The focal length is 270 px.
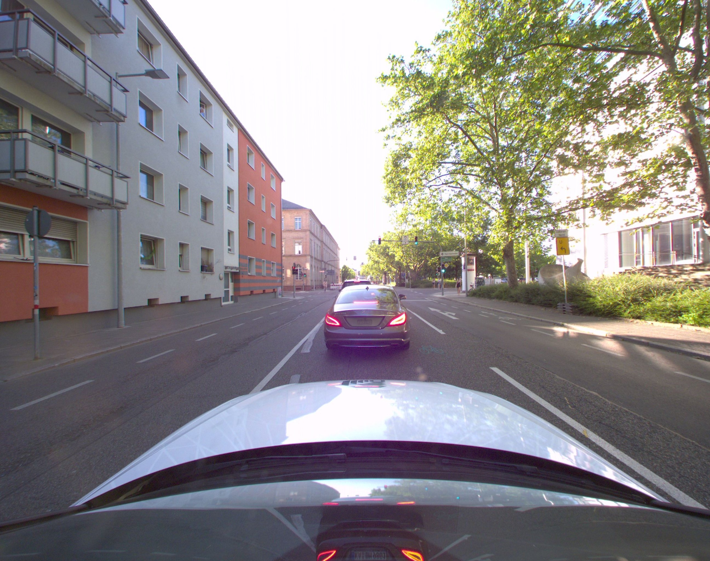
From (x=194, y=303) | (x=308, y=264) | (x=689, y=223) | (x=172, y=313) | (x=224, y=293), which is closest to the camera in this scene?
(x=689, y=223)

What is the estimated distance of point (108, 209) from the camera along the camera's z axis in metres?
8.44

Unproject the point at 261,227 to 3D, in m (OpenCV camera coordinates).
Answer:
(-8.31, -4.26, 22.37)

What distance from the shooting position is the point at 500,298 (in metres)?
17.3

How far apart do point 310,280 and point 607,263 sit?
1459 inches

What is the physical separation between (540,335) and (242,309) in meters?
14.2

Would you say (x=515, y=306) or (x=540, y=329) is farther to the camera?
(x=515, y=306)

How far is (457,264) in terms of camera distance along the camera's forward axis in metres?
56.5

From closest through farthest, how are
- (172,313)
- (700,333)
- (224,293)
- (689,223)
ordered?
(700,333), (689,223), (172,313), (224,293)

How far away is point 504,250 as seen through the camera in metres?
17.1

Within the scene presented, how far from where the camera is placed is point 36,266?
692 cm

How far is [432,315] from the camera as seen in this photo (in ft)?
37.5

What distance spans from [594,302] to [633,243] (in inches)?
770

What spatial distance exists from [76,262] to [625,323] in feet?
56.1

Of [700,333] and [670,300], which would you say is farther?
[670,300]

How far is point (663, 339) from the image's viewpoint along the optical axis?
21.0 feet

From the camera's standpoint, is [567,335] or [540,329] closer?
[567,335]

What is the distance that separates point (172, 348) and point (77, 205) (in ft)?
18.4

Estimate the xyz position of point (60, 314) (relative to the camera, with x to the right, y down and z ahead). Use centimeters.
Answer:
(-842, 97, 749)

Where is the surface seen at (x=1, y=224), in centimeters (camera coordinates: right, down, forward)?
(-877, -132, 649)

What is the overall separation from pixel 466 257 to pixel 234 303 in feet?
73.9

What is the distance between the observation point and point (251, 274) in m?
20.8

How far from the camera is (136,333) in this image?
27.3 feet
